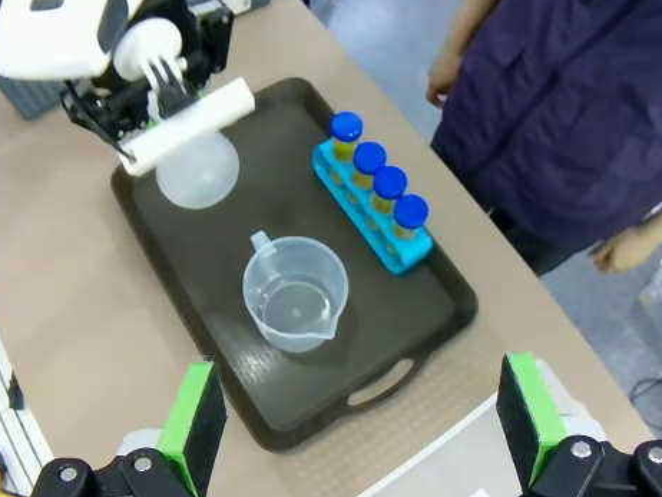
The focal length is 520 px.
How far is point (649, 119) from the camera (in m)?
0.492
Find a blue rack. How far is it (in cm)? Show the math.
Position in the image: (399, 255)
Endpoints: (319, 144), (417, 262)
Span in pixels = sqrt((417 - 319)^2 + (262 - 144)^2) = 153 px
Physical span ≈ 17.5 cm
Distance = focal length * physical span / span in pixels = 520 * 17.5 / 153 = 59.5 cm
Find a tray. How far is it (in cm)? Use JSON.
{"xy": [399, 320], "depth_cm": 57.8}
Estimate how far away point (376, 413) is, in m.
0.537
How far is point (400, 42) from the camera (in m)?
1.969
